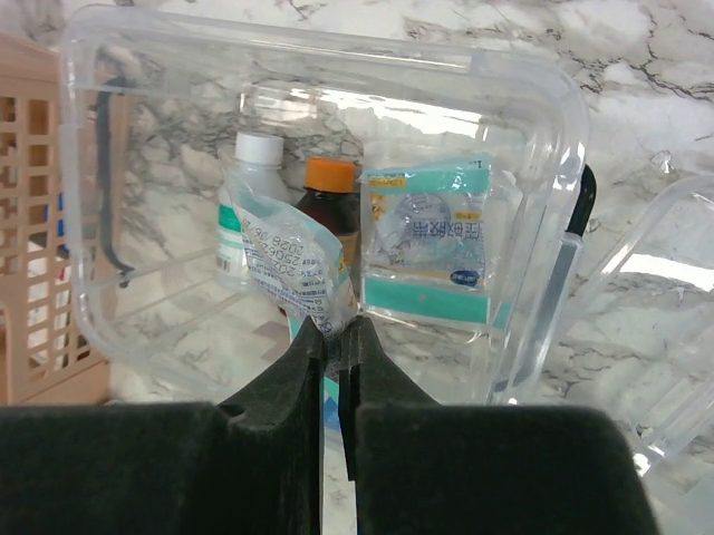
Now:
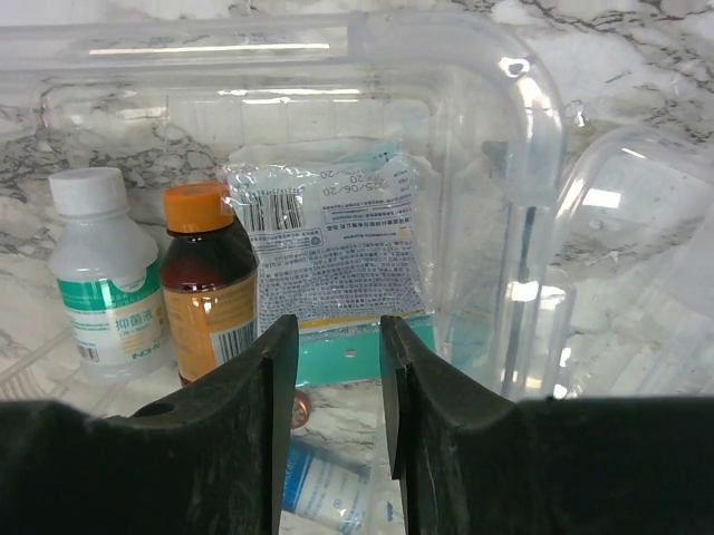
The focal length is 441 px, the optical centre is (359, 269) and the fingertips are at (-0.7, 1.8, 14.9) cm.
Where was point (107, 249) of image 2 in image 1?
[260, 190]
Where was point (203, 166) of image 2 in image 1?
[351, 154]
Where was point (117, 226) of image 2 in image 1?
[270, 177]
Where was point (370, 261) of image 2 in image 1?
[449, 242]
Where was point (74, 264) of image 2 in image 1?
[234, 196]
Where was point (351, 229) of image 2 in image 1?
[442, 214]
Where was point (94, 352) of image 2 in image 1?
[227, 264]
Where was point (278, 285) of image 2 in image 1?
[376, 243]
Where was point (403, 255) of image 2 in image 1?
[477, 242]
